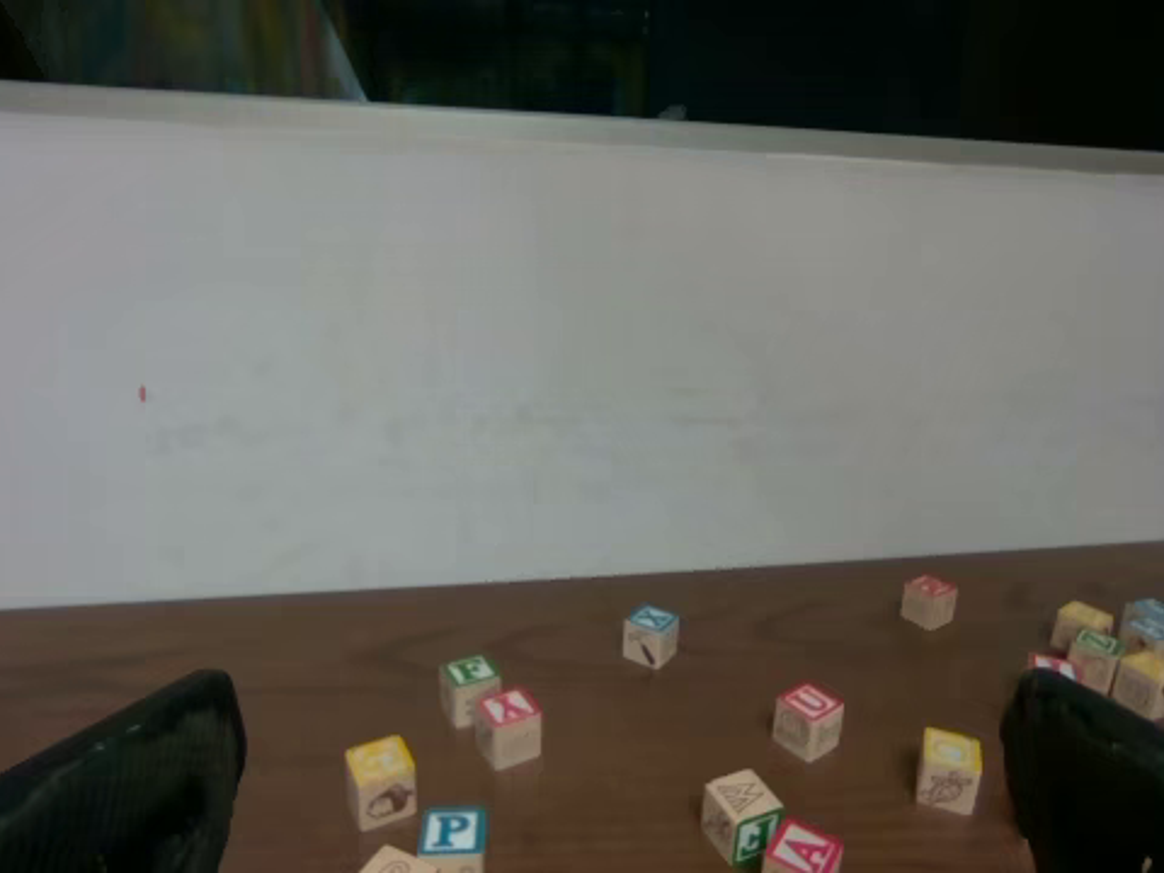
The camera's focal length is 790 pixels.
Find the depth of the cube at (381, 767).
16.2 inches
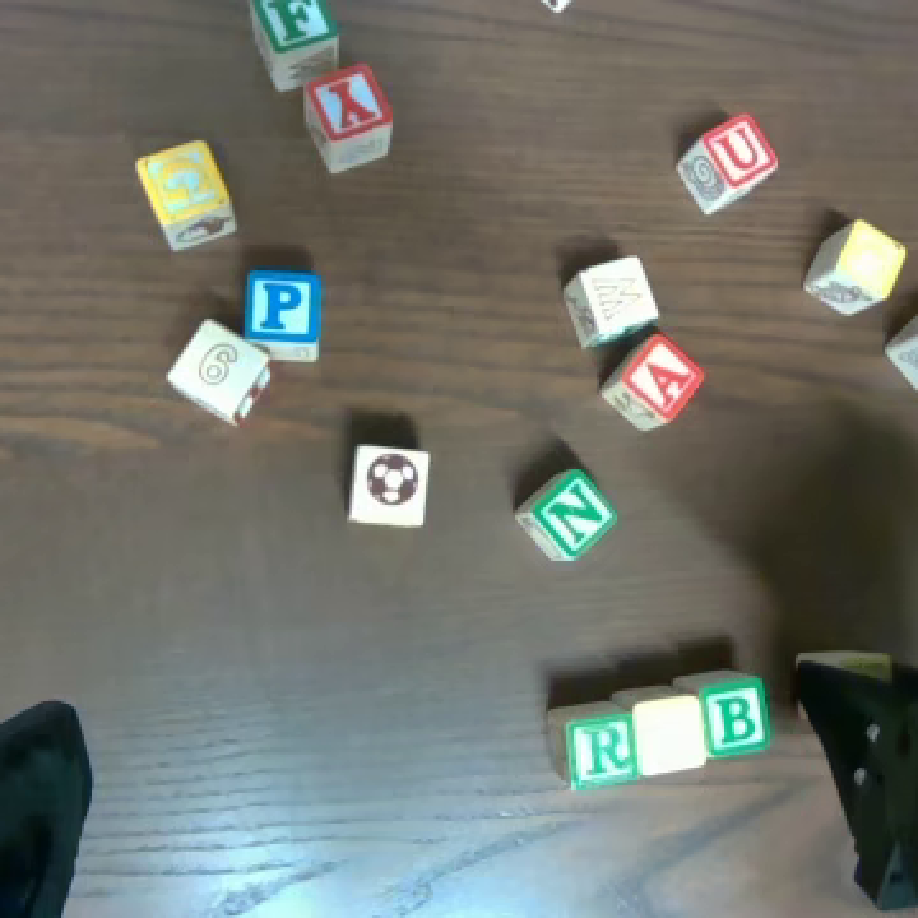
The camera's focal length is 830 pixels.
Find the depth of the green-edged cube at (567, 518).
13.9 inches
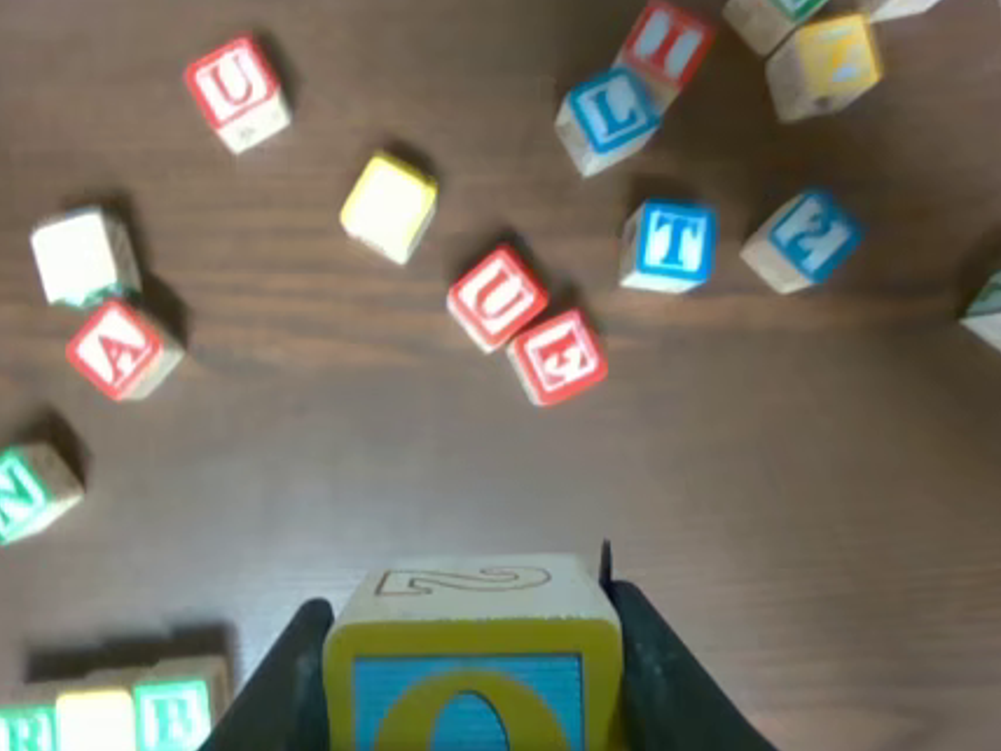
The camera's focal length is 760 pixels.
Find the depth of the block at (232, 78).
12.2 inches
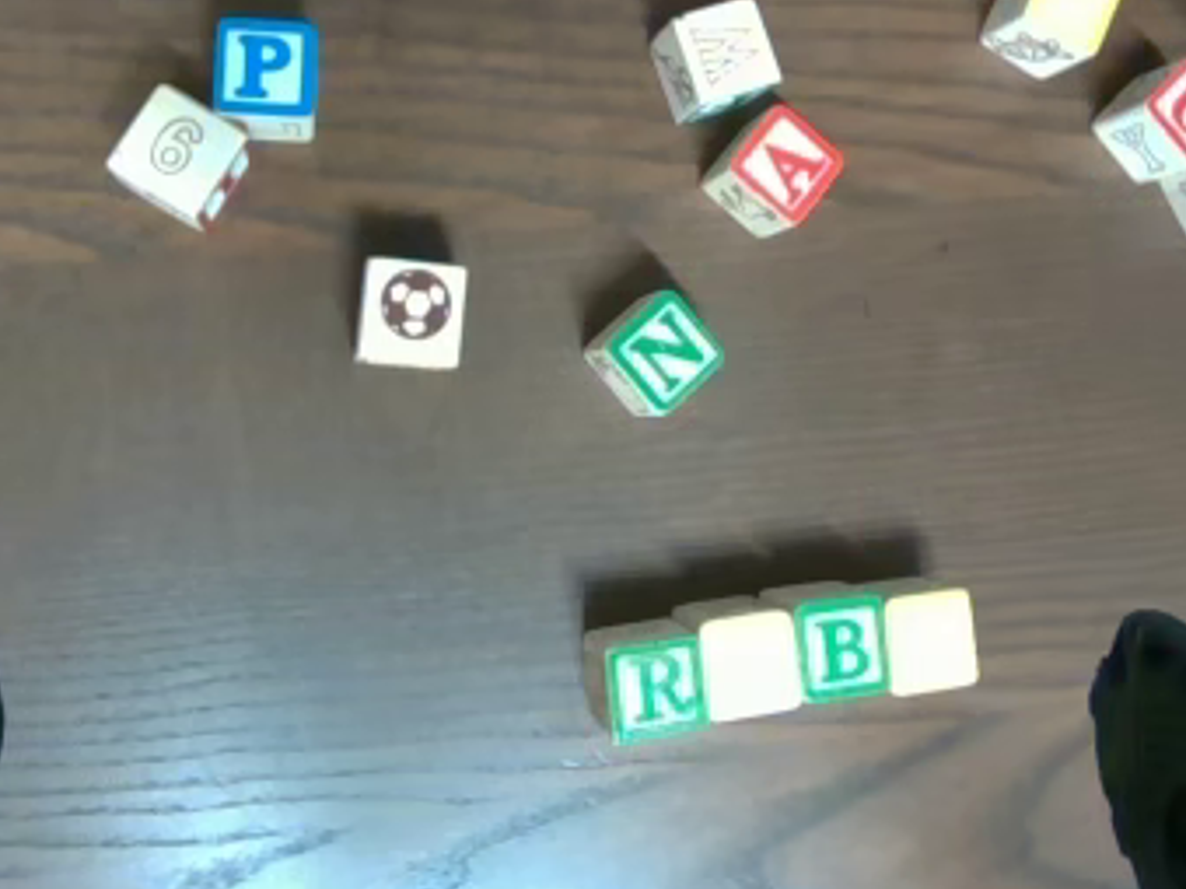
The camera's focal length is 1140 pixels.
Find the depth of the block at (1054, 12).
15.5 inches
